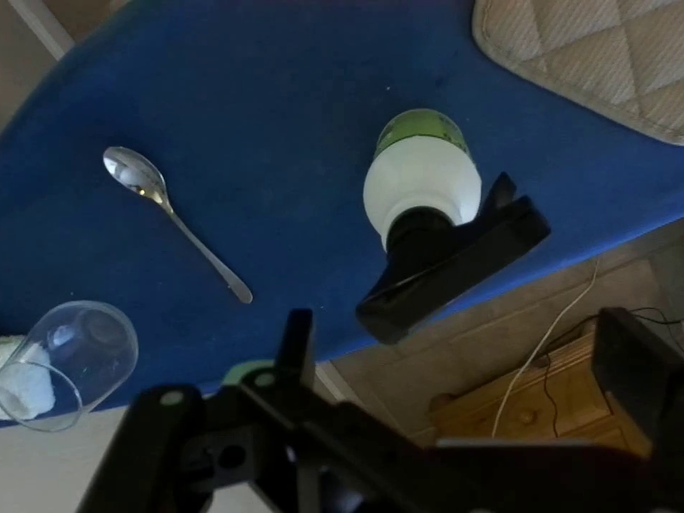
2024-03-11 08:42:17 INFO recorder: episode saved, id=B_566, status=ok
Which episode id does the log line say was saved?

The saved episode id is B_566.

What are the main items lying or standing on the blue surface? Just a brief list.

Spoon, clear glass, spray bottle, quilted pad

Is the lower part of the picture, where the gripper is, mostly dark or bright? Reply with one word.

Dark

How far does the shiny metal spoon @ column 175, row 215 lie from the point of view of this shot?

About 45.2 centimeters.

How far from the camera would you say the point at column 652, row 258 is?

About 132.0 centimeters.

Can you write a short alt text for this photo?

A robot gripper above a blue-covered surface with a spoon, a clear glass and a white spray bottle.

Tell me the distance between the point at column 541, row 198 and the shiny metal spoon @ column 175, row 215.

About 30.5 centimeters.

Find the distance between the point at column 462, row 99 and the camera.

About 38.9 centimeters.

